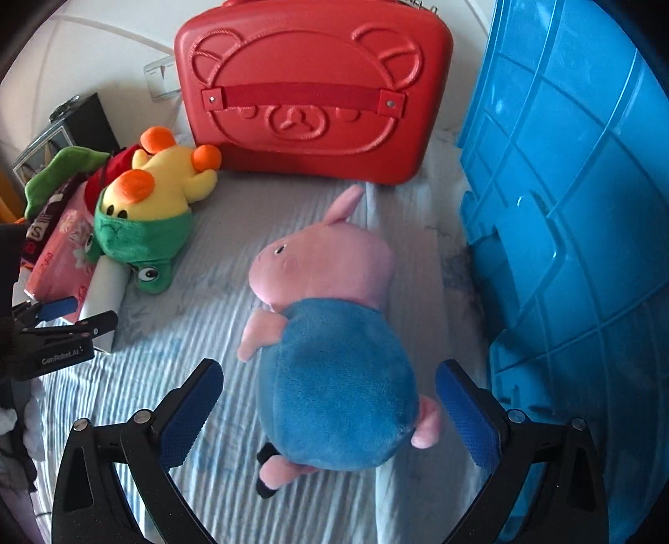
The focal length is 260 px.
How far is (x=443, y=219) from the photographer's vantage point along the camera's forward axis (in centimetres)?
28.3

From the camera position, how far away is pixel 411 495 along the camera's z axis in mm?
151

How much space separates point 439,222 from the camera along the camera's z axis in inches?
11.02

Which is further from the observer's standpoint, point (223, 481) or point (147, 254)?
point (147, 254)

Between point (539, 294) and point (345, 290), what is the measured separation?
113 mm

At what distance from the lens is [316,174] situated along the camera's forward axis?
0.957 feet

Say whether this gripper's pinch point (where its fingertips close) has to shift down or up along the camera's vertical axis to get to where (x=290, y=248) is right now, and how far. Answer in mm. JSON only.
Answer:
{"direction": "up", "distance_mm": 63}

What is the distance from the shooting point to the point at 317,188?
304 millimetres

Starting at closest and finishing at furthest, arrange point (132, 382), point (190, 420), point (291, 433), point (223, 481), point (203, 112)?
point (190, 420)
point (291, 433)
point (223, 481)
point (132, 382)
point (203, 112)

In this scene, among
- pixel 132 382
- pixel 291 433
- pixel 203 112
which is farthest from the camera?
pixel 203 112

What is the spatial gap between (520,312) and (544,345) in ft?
0.085

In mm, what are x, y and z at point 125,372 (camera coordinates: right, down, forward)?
(-207, 88, 190)

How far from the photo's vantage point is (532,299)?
102 mm

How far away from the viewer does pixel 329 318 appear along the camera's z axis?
5.72 inches

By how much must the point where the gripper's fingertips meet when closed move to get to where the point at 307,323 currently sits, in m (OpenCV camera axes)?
(-0.013, -0.015, 0.016)

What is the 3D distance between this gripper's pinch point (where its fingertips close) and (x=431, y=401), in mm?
66

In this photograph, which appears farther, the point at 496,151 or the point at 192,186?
the point at 192,186

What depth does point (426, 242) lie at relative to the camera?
264 millimetres

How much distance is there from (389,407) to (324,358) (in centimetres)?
4.2

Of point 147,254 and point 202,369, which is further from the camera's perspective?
point 147,254

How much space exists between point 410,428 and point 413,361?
3.86 inches

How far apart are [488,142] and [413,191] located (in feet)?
0.542

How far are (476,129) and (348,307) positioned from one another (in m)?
0.172

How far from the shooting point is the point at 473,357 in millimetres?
208

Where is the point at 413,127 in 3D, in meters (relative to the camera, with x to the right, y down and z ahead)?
(0.084, -0.157, 0.213)

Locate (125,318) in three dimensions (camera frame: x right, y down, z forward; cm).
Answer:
(-22.3, 3.7, 21.6)

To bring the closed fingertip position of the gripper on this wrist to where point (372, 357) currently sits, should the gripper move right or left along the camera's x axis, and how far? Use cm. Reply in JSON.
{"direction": "right", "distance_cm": 2.2}
